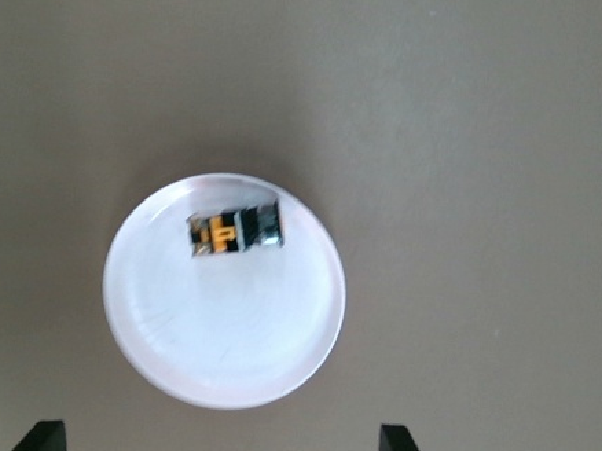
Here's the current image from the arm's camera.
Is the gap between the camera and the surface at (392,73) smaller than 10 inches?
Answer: No.
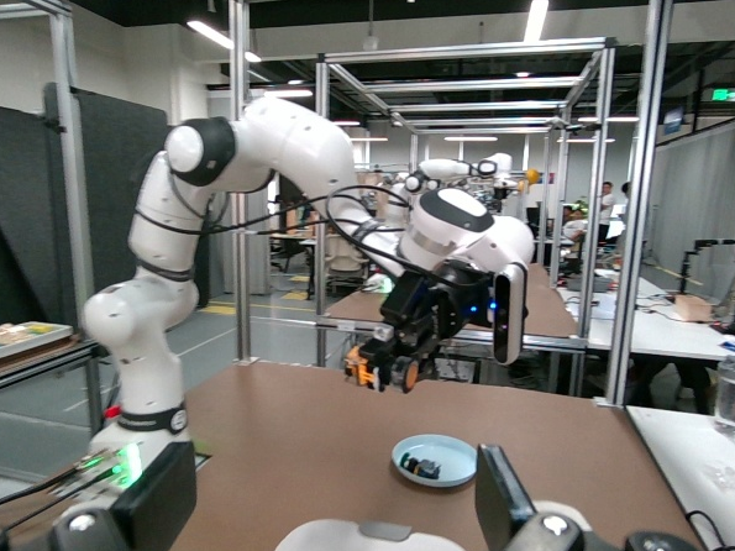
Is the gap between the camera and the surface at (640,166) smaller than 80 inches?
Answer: Yes.
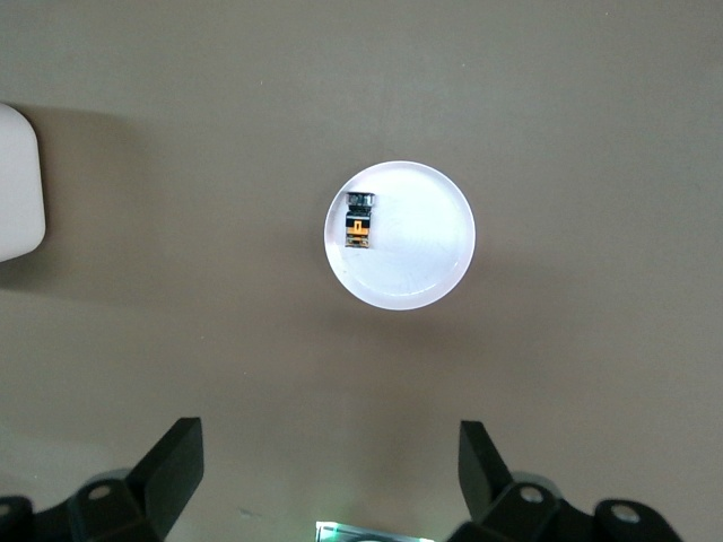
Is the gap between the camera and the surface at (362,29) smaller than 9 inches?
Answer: No.
